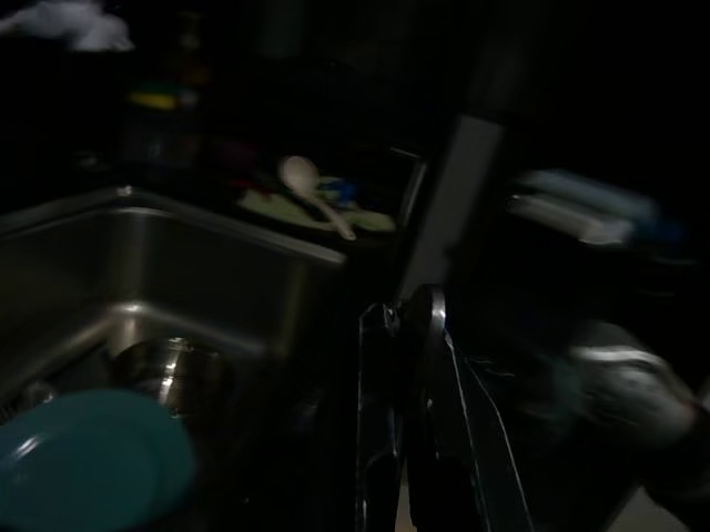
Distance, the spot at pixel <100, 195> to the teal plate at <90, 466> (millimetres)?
373 mm.
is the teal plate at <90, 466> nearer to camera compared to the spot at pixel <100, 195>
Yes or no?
Yes.
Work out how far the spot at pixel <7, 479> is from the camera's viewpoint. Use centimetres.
40.5 cm.
